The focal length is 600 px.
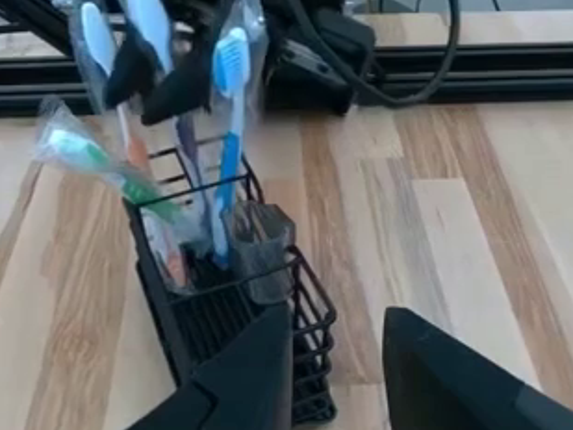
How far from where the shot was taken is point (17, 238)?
0.451 m

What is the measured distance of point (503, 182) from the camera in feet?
1.630

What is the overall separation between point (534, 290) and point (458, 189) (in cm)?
10.8

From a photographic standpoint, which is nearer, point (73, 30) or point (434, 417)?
point (434, 417)

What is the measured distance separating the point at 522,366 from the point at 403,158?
21.0cm

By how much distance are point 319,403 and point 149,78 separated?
0.668ft

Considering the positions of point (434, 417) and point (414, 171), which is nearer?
point (434, 417)

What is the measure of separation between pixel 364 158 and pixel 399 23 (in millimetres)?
246

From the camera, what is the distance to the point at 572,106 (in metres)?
0.574

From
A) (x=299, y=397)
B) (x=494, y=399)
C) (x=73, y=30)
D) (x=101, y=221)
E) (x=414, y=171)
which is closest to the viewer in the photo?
(x=494, y=399)

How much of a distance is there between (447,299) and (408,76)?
0.843ft

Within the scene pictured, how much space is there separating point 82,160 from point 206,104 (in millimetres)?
79

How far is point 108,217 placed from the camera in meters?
0.468

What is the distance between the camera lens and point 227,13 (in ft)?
1.000

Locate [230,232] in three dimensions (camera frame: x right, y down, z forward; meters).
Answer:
(-0.029, 0.009, 0.317)

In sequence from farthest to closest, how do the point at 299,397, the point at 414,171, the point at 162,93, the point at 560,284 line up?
the point at 414,171
the point at 560,284
the point at 299,397
the point at 162,93

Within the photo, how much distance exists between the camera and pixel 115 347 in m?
0.384

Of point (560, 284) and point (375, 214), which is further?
point (375, 214)

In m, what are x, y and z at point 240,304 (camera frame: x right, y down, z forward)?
(-0.024, 0.046, 0.308)

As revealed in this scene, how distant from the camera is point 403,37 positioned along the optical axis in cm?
66.3

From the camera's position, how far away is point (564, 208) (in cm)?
47.5

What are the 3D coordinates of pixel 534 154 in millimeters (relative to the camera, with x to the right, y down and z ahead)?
(215, -52, 522)

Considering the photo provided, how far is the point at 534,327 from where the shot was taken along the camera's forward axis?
0.396m
